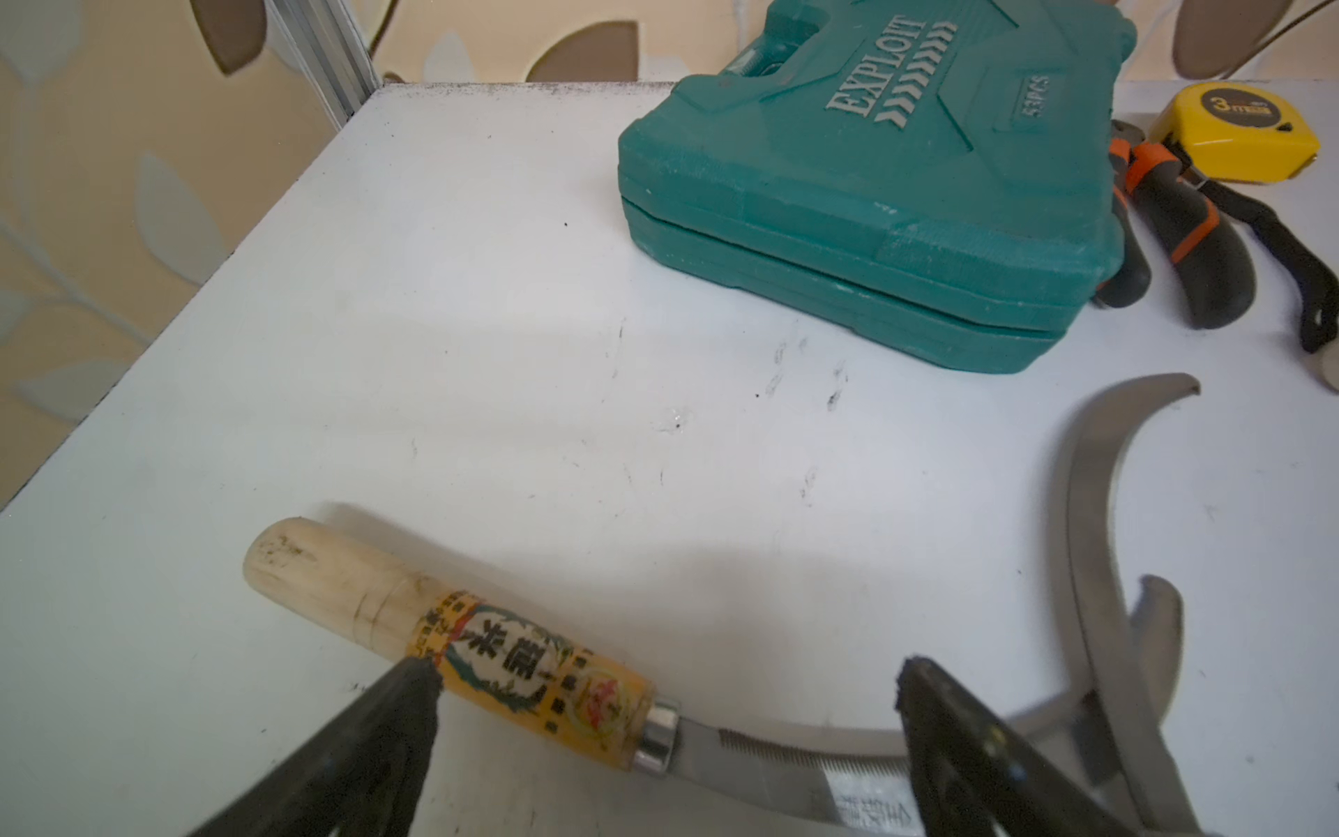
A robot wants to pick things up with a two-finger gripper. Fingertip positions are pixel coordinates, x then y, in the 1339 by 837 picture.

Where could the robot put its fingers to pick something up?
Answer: [[449, 749], [533, 580]]

